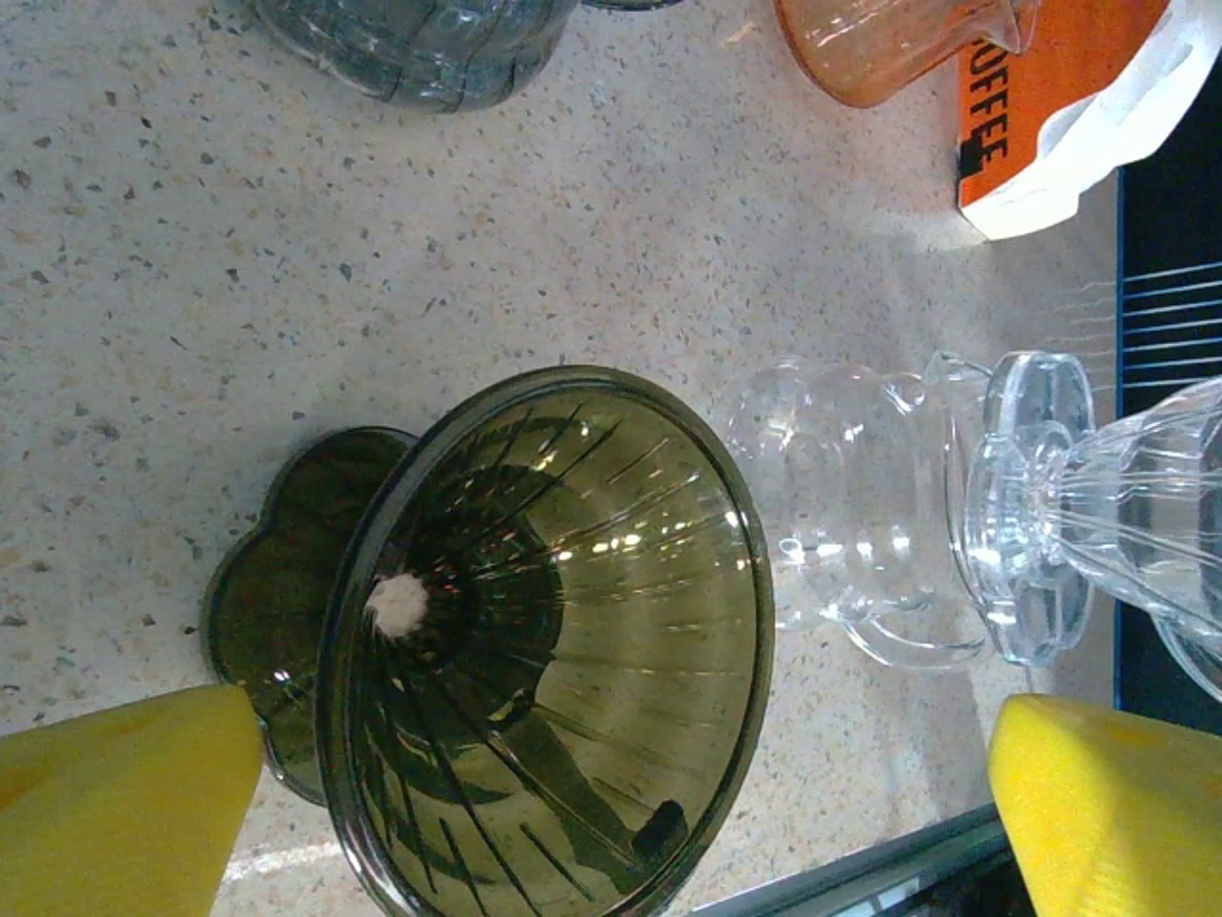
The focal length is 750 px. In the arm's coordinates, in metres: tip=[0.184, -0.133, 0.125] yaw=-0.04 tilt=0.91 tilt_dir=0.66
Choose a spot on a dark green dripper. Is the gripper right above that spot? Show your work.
Dark green dripper: at (554, 612)
Where the gripper would land: (293, 626)
Error right in the picture ≈ 0.056 m
Error up in the picture ≈ 0.001 m
Picture right, in the arm's axes = (cos(yaw), sin(yaw)) = (cos(-0.04), sin(-0.04)) = (0.999, -0.040)
Picture up, in the arm's axes = (-sin(yaw), cos(yaw)) = (0.040, 0.999)
Move = error right * picture right + error up * picture up = 0.056 * (0.999, -0.040) + 0.001 * (0.040, 0.999) = (0.056, -0.001) m
New position = tip + move = (0.184, -0.133) + (0.056, -0.001) = (0.240, -0.134) m
Length of the move = sqrt(0.056^2 + (-0.001)^2) = 0.056 m
Lined up (within 0.02 m)? 0.056 >= 0.02, so no
